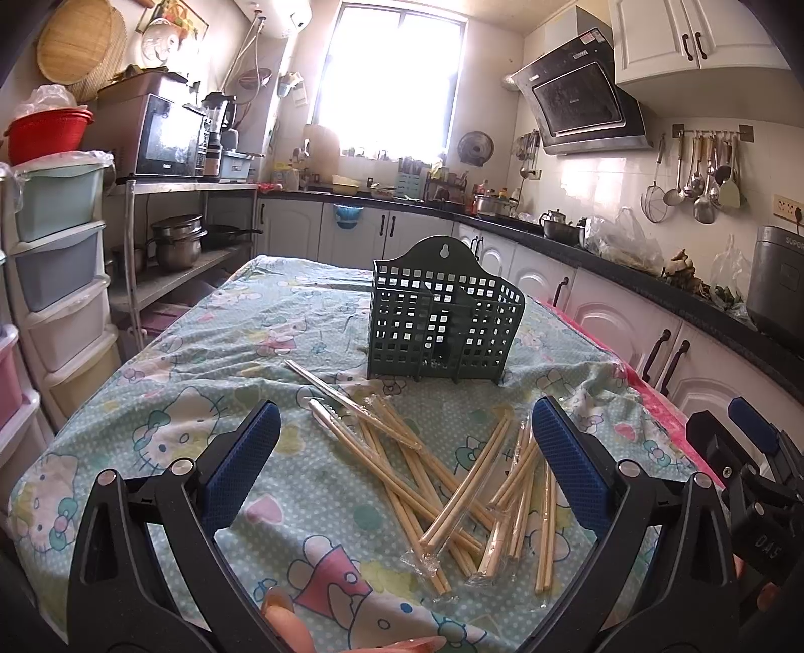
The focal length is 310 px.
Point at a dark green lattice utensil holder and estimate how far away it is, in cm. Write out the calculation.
Position in the image: (441, 321)
Edges: (443, 377), (451, 236)
Size in the image = sqrt((451 - 443)^2 + (377 - 236)^2) = 141 px
Actual size ≈ 17.8 cm
Distance = focal length * actual size / size in the image = 310 * 17.8 / 141 = 39.1 cm
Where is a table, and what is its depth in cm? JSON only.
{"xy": [210, 352], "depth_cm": 32.9}
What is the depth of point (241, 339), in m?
0.376
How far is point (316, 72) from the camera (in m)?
1.836
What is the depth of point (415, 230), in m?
1.887
